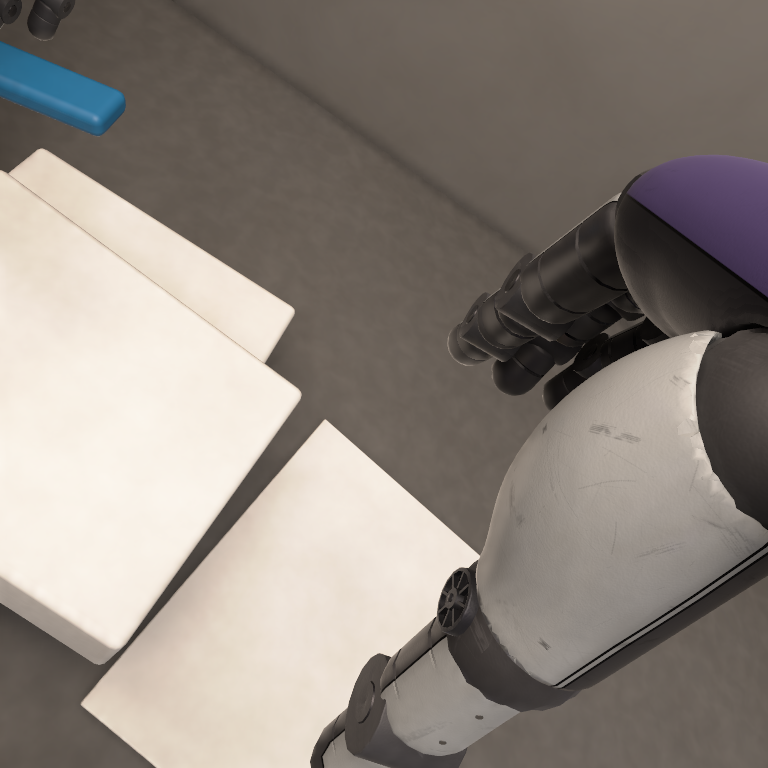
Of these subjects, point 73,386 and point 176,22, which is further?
point 176,22

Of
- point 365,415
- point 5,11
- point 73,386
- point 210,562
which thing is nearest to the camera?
point 5,11

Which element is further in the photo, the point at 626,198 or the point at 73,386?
the point at 73,386

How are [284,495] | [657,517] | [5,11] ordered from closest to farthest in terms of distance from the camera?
1. [657,517]
2. [5,11]
3. [284,495]

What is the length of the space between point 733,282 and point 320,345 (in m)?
1.345

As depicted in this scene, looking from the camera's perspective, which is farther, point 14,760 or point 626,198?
point 14,760

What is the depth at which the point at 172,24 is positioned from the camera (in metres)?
1.696

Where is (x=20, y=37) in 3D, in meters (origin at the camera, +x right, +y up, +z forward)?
(-0.795, 0.758, 1.458)

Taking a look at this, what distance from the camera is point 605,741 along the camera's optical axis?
1.344 m

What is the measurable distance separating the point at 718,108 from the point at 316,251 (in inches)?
37.81

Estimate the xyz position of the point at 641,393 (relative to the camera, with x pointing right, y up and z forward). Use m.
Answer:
(0.048, -0.002, 0.126)

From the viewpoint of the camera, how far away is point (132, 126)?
149.0 centimetres

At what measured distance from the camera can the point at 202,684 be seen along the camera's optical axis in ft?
3.440

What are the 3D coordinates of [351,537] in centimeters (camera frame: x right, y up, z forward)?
(-6.2, -29.4, 127.9)

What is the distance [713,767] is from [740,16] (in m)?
1.573

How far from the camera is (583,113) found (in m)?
1.598

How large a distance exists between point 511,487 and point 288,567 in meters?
1.109

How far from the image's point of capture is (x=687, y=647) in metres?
1.555

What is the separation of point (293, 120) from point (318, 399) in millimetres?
808

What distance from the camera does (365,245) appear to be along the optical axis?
1.659 m

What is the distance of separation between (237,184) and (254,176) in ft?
0.187

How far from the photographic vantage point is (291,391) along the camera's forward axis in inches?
36.31

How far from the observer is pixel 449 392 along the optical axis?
157.0cm
